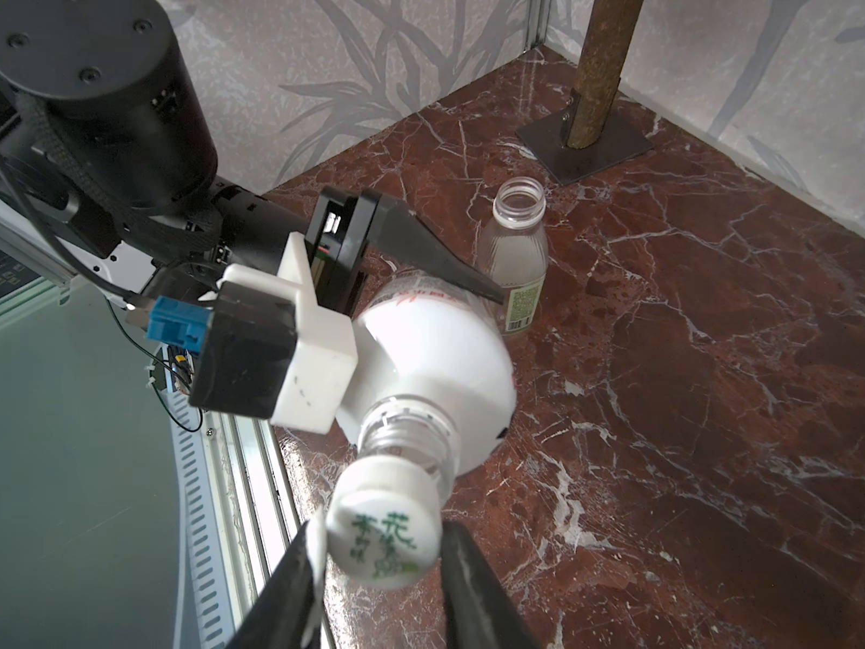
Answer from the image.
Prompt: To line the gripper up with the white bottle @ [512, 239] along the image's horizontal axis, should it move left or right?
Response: Right.

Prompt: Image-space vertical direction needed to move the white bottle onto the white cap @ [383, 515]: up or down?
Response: Down.

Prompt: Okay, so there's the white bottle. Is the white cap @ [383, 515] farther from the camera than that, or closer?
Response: Closer.

